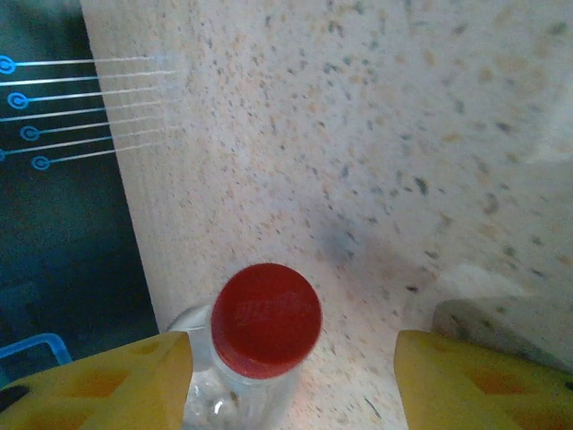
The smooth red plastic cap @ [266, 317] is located 1 cm from the end effector's fingertips.
